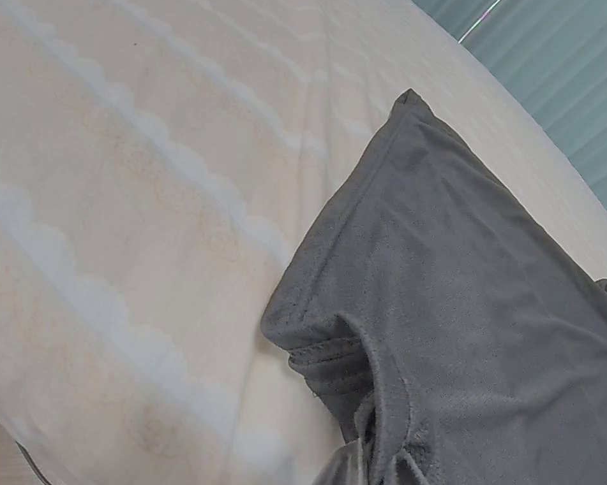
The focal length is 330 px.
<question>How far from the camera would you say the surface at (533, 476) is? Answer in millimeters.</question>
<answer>The distance from the camera to the surface at (533, 476) is 136 millimeters.</answer>
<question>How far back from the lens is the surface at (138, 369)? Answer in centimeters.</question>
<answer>From the lens, the surface at (138, 369) is about 10.9 centimeters away.</answer>
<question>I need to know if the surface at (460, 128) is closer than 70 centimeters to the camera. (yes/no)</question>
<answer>yes</answer>
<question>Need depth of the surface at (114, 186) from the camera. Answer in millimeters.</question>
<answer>The estimated depth of the surface at (114, 186) from the camera is 140 millimeters.</answer>
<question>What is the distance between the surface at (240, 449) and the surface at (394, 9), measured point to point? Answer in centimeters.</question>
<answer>The direct distance between the surface at (240, 449) and the surface at (394, 9) works out to 97.3 centimeters.</answer>
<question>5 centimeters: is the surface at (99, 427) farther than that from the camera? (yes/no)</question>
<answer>yes</answer>
